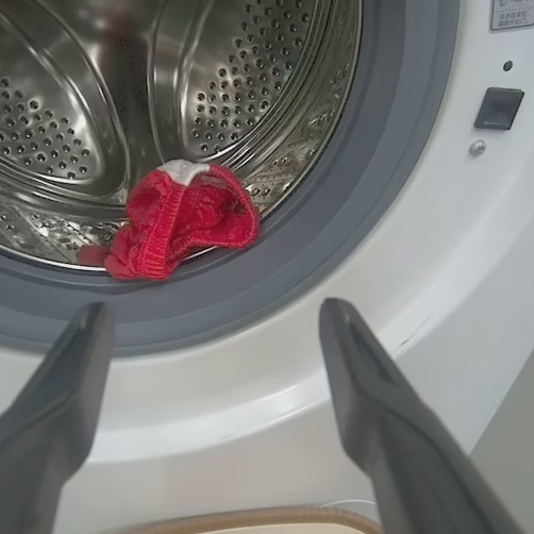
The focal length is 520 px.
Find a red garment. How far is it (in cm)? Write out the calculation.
Position in the image: (178, 222)
Opposite edges: (153, 169), (188, 256)
Size in pixels = √((188 - 153)² + (256 - 169)²) = 94 px
Actual size ≈ 6.4 cm
Depth = focal length × actual size / size in pixels = 520 × 6.4 / 94 = 35.4 cm
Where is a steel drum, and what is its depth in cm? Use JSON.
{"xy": [14, 71], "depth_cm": 55.3}
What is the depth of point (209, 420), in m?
0.363
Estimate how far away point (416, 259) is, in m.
0.320
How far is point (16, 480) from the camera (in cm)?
7.0
